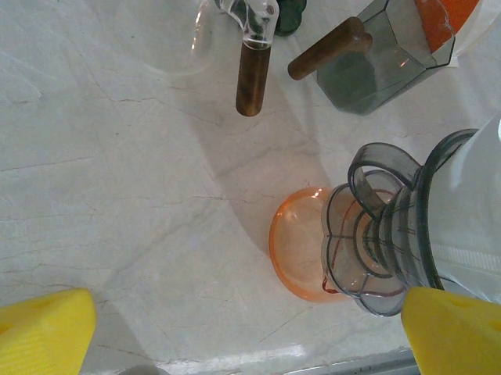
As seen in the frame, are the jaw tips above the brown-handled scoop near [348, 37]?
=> No.
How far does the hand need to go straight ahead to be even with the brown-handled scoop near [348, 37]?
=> Something like 19.4cm.
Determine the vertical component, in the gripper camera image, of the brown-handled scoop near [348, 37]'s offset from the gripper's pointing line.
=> 7.4cm up in the tool frame.
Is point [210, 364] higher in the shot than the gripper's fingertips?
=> No.
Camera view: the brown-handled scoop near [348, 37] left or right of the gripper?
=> Right for the brown-handled scoop near [348, 37].
